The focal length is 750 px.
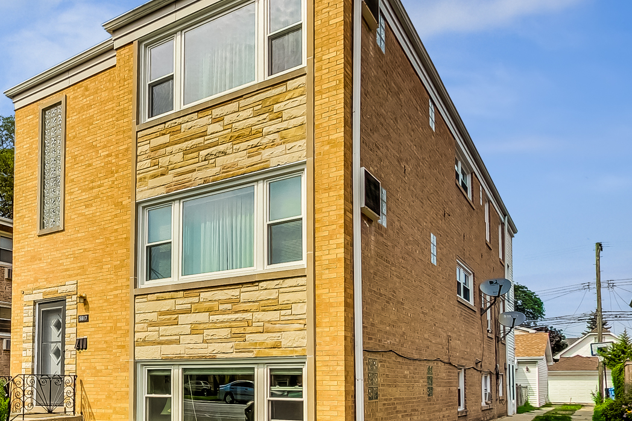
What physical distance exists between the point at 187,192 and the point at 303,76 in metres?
2.97

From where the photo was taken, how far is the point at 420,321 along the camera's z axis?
15.2 meters

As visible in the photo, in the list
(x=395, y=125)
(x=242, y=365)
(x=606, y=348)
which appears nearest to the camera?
(x=242, y=365)

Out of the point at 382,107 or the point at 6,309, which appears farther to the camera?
the point at 6,309

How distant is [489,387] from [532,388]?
21.3 m

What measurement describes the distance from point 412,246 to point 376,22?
4548 millimetres

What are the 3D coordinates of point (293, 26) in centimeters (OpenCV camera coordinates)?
(-37, -302, 1218)

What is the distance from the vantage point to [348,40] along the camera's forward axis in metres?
11.6

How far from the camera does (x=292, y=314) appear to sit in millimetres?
11299

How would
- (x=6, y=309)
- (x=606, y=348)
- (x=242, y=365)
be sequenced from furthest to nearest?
(x=606, y=348)
(x=6, y=309)
(x=242, y=365)

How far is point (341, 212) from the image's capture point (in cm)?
1104

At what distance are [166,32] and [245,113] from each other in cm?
284

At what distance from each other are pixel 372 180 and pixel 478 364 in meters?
12.2

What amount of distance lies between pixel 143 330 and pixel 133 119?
396 centimetres

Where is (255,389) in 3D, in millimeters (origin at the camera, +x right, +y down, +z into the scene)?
(-927, 2735, 11571)

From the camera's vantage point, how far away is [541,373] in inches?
1805

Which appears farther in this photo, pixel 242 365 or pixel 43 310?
pixel 43 310

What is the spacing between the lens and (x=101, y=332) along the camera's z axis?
14.0 m

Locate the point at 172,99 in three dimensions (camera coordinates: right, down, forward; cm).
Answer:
(-265, -205, 1364)

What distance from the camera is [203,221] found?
12820 mm

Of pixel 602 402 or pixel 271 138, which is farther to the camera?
pixel 602 402

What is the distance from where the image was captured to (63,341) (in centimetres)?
1493

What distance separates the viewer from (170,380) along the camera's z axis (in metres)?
12.7
